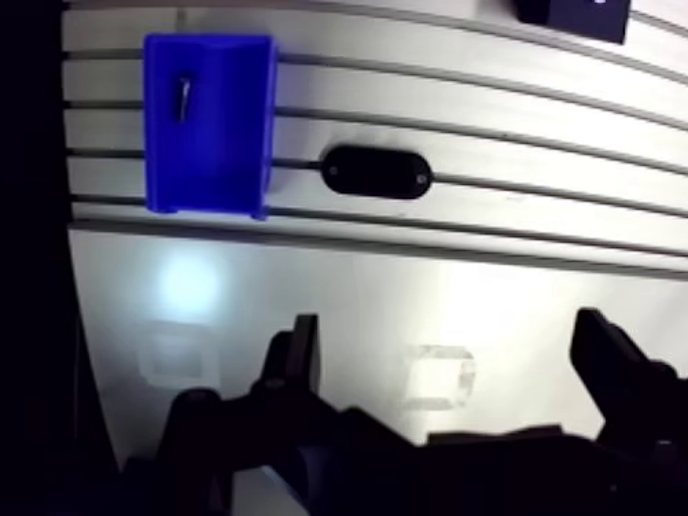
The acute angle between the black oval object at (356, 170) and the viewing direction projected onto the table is 83°.
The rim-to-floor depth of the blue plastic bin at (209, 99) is 75 mm.
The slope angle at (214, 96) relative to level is 5°.
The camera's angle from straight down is 25°.
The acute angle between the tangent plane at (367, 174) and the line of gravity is 76°.
